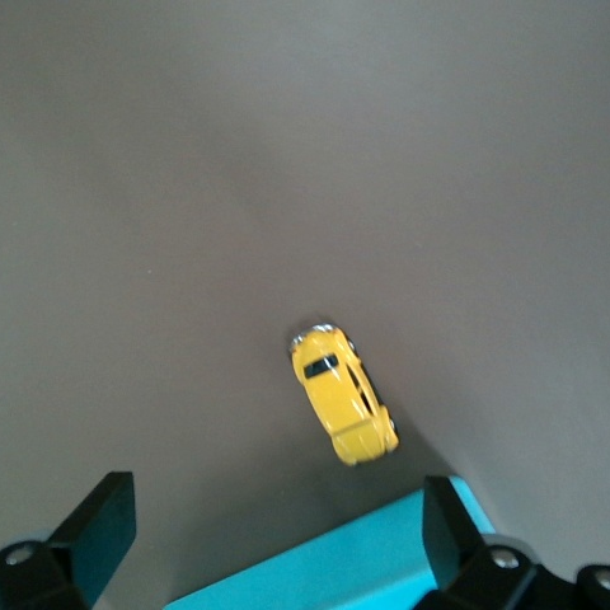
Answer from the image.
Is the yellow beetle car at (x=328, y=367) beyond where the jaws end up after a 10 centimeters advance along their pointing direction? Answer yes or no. Yes.
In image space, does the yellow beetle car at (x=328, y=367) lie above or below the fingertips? The yellow beetle car at (x=328, y=367) appears above the fingertips in the picture.
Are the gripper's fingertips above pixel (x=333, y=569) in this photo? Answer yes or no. Yes.
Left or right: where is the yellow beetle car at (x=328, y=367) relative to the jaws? Right, judging by the image.
